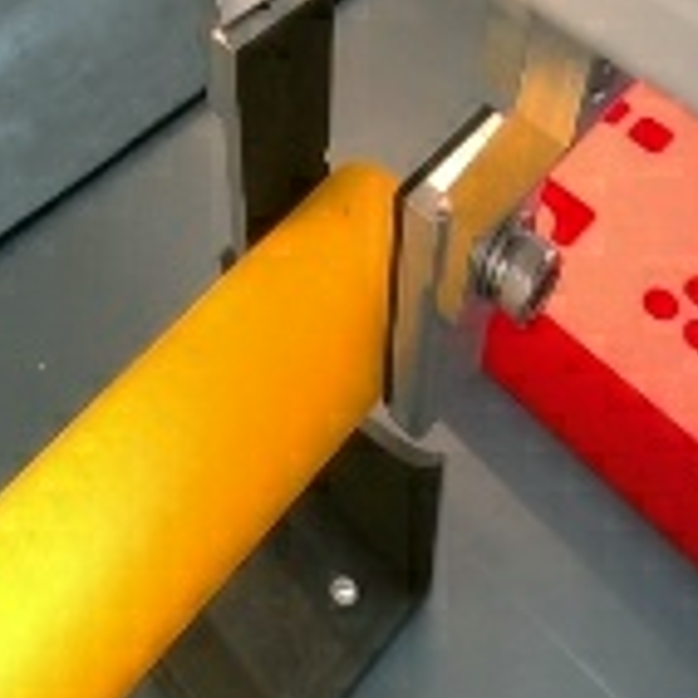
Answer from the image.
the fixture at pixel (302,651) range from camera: 31 centimeters
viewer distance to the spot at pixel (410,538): 30 centimeters
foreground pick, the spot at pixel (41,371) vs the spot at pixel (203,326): The spot at pixel (203,326)
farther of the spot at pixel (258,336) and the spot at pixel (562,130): The spot at pixel (258,336)
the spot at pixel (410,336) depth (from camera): 13 centimeters
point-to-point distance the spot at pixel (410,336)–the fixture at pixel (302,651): 20 centimeters
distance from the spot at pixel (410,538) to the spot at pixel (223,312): 18 centimeters
